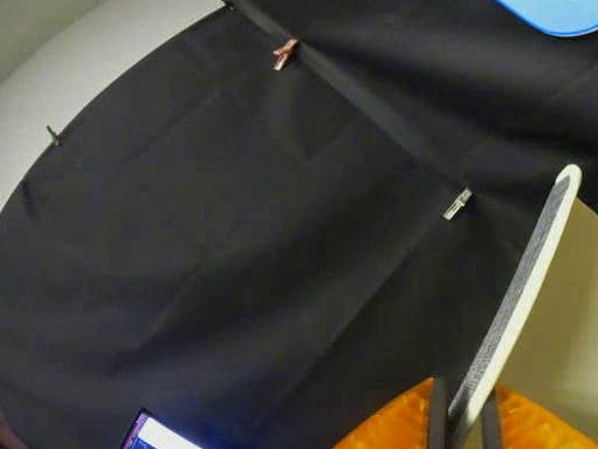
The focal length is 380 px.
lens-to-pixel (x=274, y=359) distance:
82.3 centimetres
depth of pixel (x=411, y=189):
93.8 centimetres
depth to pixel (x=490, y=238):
87.6 centimetres
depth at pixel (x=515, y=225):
85.6 centimetres
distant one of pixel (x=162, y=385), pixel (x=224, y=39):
pixel (x=224, y=39)
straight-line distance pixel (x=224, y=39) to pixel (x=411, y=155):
79.7 centimetres
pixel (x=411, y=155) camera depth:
97.4 centimetres
